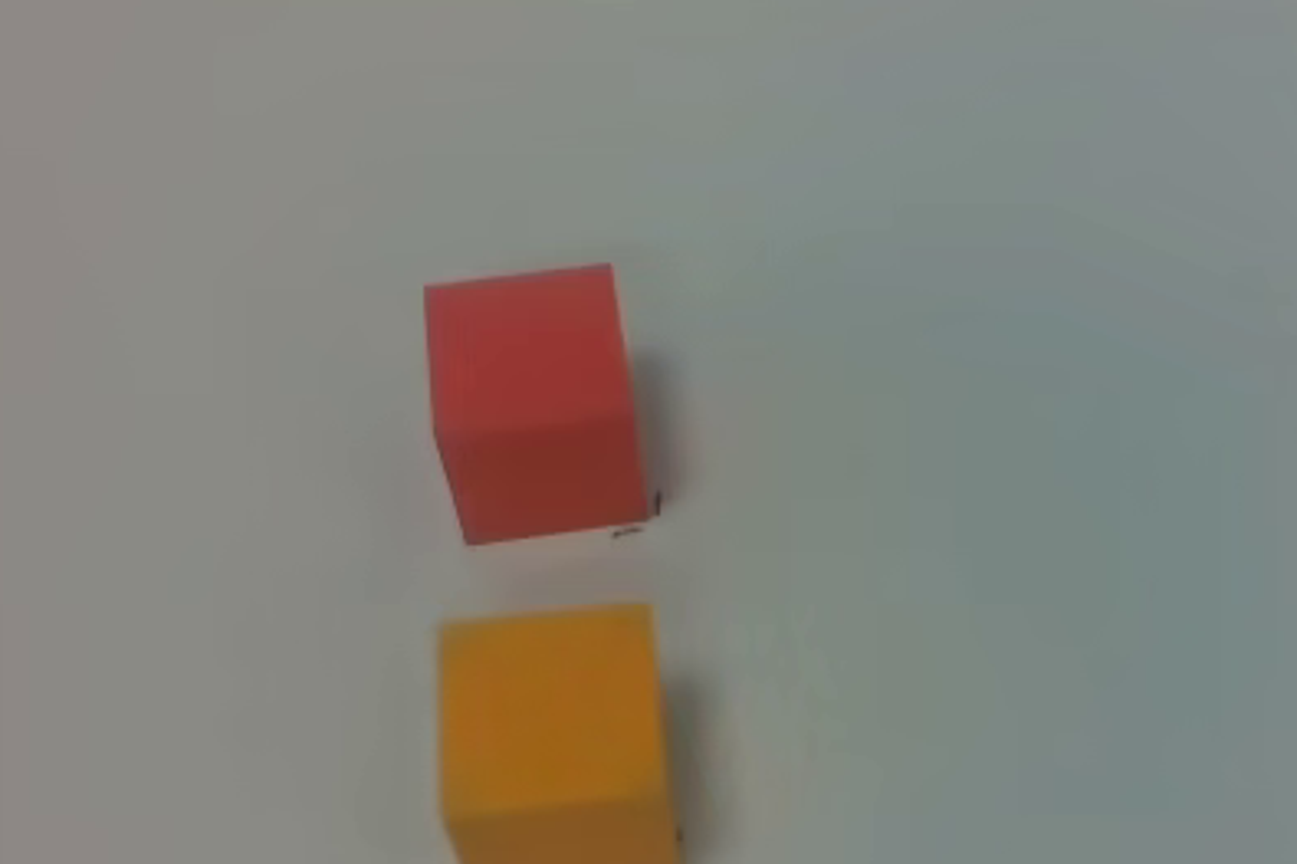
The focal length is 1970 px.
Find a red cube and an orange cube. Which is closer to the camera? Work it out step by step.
Red cube: pixel (527, 353), depth: about 40.3 cm
Orange cube: pixel (556, 750), depth: about 35.4 cm
Depths: 35.4 < 40.3
Closer: orange cube
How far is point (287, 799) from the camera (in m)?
0.393
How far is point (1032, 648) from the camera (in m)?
0.409
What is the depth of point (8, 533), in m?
0.431
